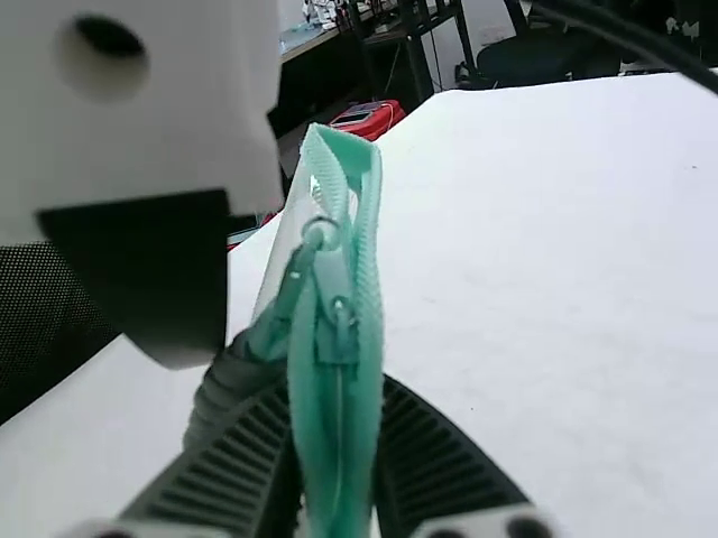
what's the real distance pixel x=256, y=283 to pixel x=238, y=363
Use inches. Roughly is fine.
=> around 12in
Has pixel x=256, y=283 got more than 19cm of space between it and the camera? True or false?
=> true
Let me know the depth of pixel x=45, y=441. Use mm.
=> around 376mm
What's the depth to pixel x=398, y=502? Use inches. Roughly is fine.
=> around 3in
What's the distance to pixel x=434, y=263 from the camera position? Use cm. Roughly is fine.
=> around 35cm
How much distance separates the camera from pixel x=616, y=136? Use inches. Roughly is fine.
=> around 15in
